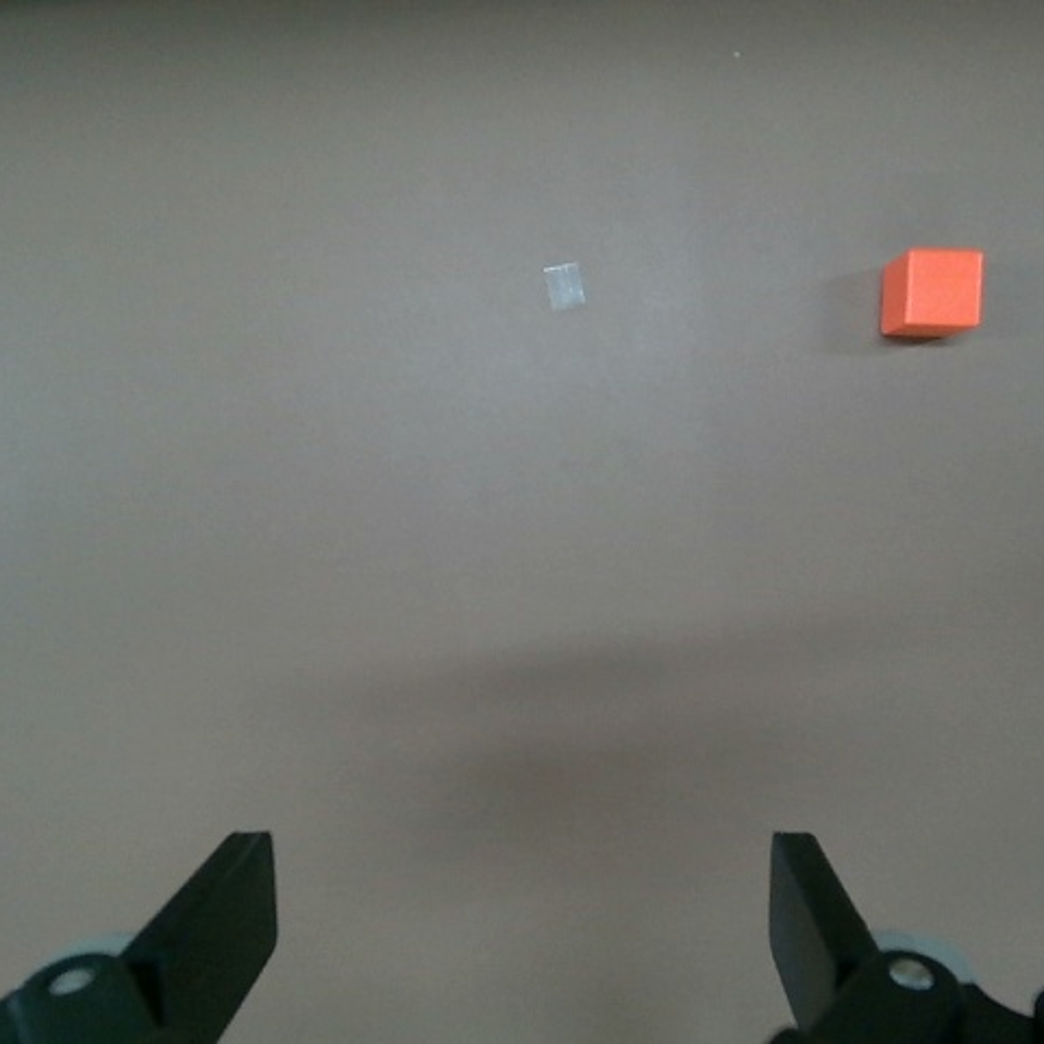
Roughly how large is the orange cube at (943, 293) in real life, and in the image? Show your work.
Real span ~ 5.9 cm
Edges: (884, 293), (979, 293)
Span in pixels = 979 - 884 = 95 px
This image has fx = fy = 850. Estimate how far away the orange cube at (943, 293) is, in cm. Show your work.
Distance = focal length * real span / span in pixels = 850 * 5.9 / 95 = 52.8 cm
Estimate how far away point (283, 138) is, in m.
0.575
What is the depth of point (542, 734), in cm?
61.8
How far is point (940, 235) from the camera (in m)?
0.583
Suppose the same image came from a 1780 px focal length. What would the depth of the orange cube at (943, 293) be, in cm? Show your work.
Distance = focal length * real span / span in pixels = 1780 * 5.9 / 95 = 110.5 cm
